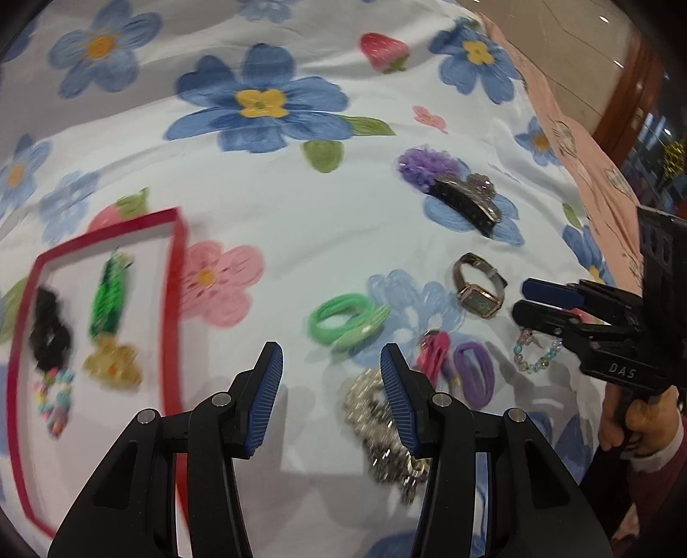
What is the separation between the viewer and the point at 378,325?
0.562 feet

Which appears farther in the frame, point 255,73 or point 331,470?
point 255,73

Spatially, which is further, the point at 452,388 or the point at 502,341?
the point at 502,341

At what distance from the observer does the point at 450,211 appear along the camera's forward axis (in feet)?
0.891

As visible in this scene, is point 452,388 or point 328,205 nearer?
point 452,388

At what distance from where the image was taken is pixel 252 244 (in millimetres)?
209

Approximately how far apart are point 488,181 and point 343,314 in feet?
0.790

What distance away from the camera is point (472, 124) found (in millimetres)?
438

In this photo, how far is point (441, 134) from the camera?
0.401m

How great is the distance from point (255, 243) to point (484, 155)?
481mm

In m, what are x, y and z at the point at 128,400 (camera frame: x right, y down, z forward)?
(-0.142, 0.083, 0.131)

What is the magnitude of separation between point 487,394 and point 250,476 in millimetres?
166

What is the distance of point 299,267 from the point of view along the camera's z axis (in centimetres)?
20.4

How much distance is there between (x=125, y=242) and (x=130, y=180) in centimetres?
9.0

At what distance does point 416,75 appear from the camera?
16.19 inches

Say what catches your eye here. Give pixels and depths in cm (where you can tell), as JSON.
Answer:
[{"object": "red-rimmed tray", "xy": [173, 274], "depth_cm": 16.8}, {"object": "black scrunchie", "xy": [49, 330]}, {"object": "pastel bead bracelet", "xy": [53, 399]}, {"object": "bedsheet", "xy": [300, 206], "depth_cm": 23.7}, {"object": "pink snap clip", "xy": [434, 351], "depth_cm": 17.0}]

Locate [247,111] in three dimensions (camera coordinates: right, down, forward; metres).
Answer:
(-0.122, -0.248, 0.314)

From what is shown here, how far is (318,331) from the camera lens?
0.175 m
